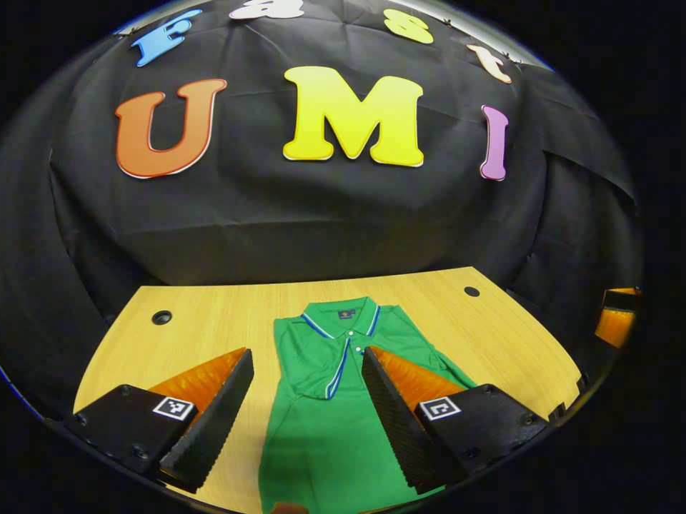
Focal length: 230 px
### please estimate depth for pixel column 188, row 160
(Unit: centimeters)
Relative to the camera, pixel column 188, row 160 sits at a depth of 38.4 cm.

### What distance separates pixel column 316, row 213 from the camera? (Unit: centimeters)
Pixel column 316, row 213 is at a depth of 52.3 cm.

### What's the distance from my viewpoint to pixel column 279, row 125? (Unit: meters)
Looking through the camera, pixel column 279, row 125 is about 0.410 m away.

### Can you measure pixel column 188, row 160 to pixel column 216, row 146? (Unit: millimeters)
Between pixel column 188, row 160 and pixel column 216, row 146, the distance is 74 mm.

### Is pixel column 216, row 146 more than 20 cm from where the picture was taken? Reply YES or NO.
YES.

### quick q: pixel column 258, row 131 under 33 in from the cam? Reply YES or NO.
YES.

